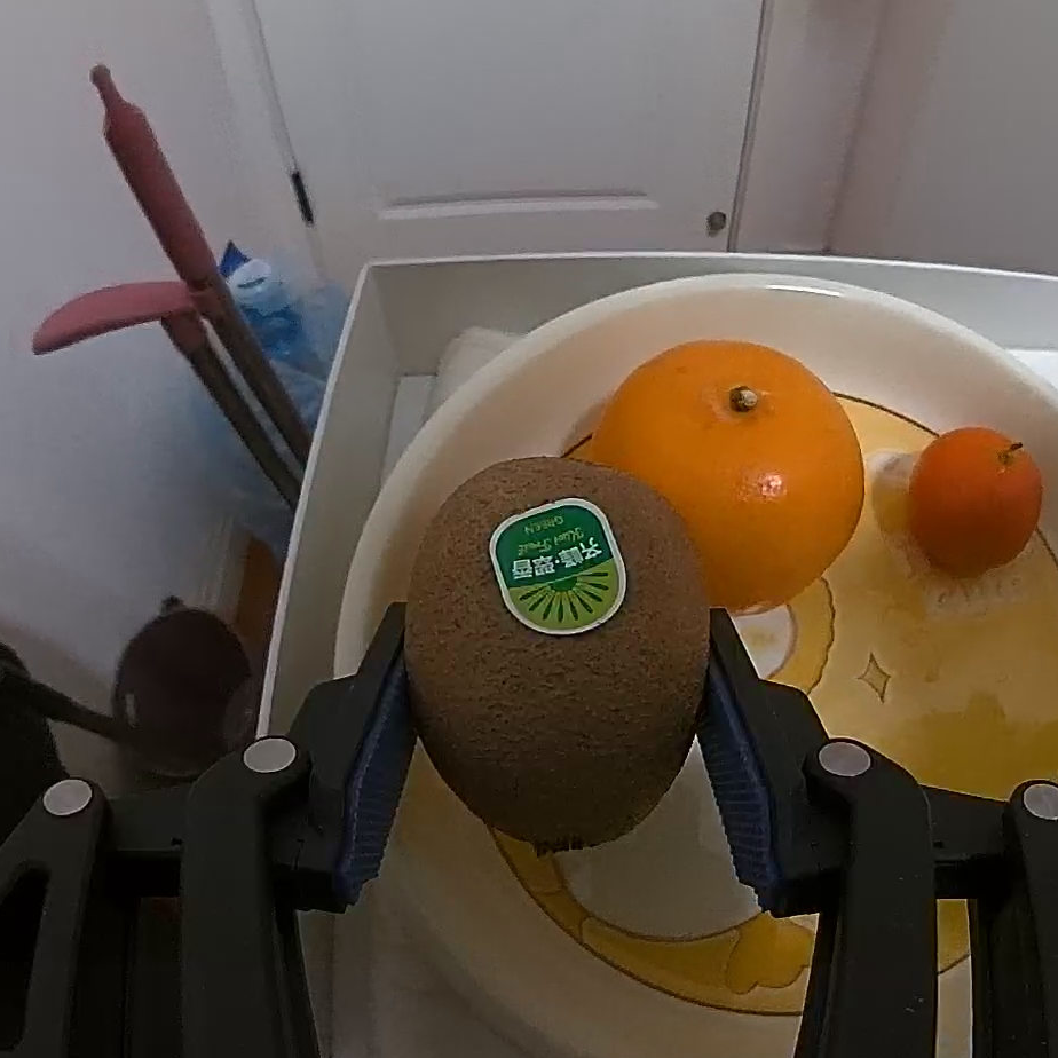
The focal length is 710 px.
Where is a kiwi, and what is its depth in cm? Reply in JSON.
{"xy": [561, 743], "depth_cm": 8.9}
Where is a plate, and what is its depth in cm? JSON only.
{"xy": [631, 961], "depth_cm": 11.1}
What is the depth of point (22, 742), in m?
0.31
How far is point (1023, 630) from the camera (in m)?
0.15
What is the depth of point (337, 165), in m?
1.07
